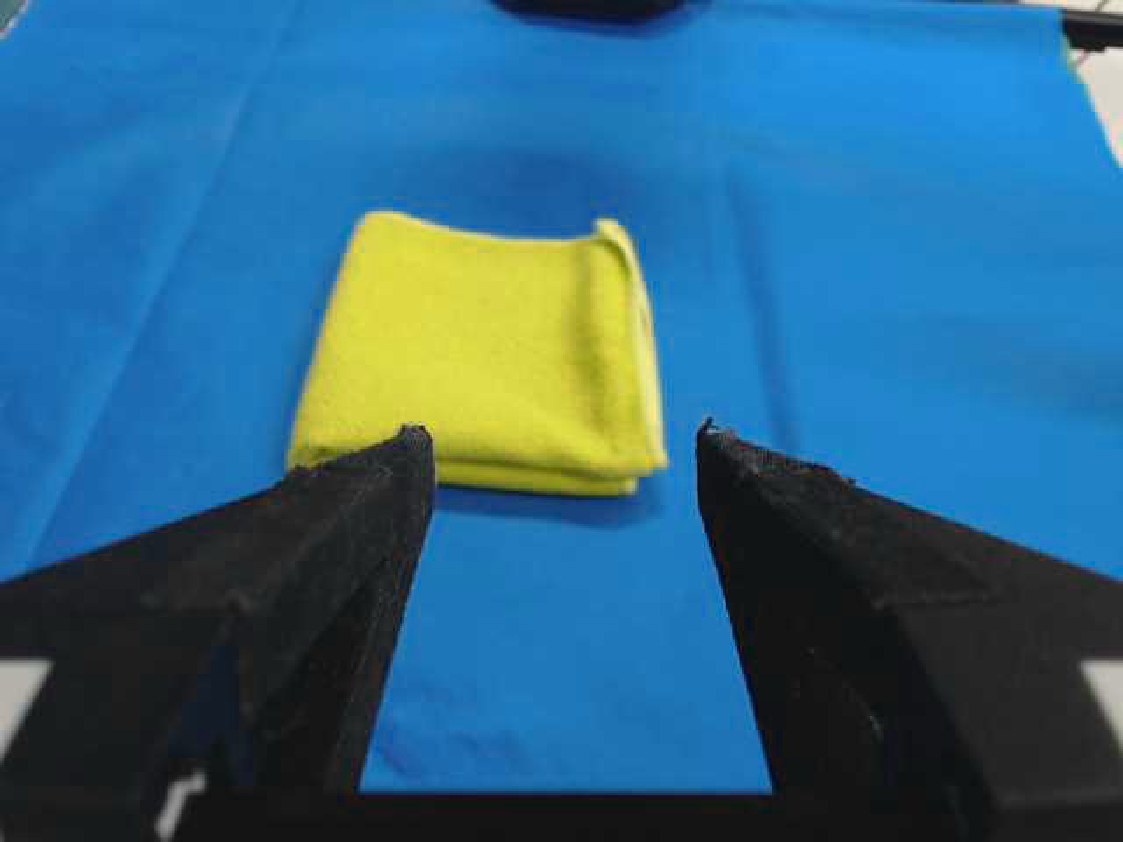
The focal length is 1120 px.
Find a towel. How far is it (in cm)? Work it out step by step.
Location: (513, 346)
Edges: (316, 348), (655, 359)
Size in the image = √((655 − 316)² + (359 − 348)²) = 339 px
Actual size ≈ 14.3 cm
Distance = focal length × actual size ÷ size in the image = 1120 × 14.3 ÷ 339 = 47.2 cm
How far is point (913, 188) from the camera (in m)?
0.630
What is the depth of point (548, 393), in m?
0.461
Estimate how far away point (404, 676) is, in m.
0.389
